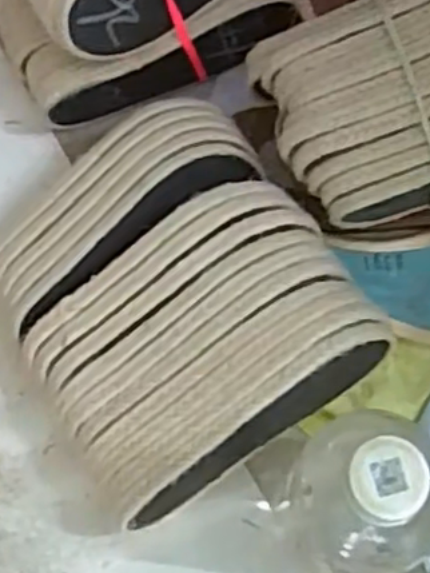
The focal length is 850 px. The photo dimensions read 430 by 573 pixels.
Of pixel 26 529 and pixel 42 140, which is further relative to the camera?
pixel 42 140

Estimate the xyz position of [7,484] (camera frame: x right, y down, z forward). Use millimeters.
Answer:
(-114, 108, 484)

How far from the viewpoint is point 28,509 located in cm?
48.1

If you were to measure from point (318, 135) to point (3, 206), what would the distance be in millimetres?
219

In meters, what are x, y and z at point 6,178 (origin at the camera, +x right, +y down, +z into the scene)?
(-0.134, -0.070, 0.547)

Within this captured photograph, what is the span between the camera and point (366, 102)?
423 mm

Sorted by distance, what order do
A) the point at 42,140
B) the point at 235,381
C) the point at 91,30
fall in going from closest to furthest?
the point at 235,381 < the point at 91,30 < the point at 42,140

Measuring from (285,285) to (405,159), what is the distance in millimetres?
89

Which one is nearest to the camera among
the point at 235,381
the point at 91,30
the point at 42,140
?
the point at 235,381

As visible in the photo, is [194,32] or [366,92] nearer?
[366,92]

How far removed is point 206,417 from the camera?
42.3 cm

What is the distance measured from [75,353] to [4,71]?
225 millimetres

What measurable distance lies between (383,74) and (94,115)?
0.208 m

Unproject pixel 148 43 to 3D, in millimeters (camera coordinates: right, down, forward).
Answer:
(-39, -144, 494)

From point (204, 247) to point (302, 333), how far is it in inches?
2.68

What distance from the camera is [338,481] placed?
0.438 m

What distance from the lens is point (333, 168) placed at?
1.448ft

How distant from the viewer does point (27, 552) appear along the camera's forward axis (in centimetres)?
47.2

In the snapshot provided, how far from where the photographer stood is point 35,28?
511mm

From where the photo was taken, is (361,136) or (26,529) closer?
(361,136)

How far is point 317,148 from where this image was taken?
1.433 feet

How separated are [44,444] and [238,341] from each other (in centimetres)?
13.9

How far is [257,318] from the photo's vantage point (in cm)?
42.7
